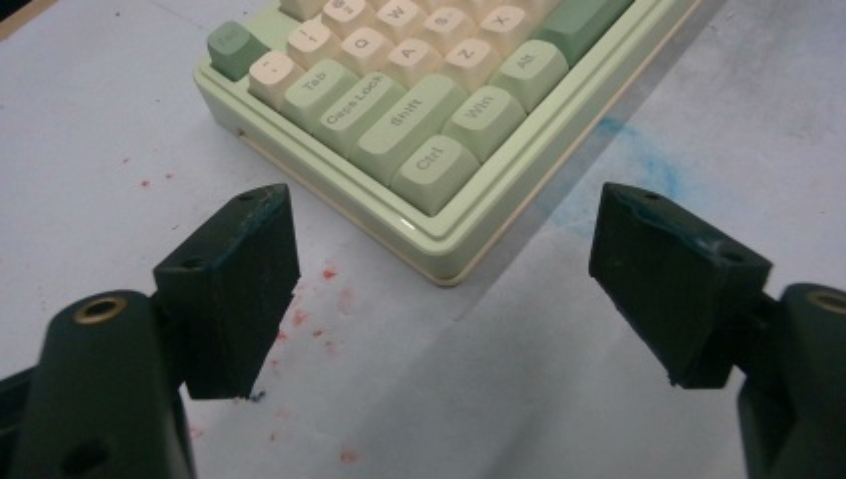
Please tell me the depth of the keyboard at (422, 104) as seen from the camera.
13.7 cm
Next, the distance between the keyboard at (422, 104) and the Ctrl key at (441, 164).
2.5 cm
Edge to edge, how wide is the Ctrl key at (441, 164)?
2.1 cm
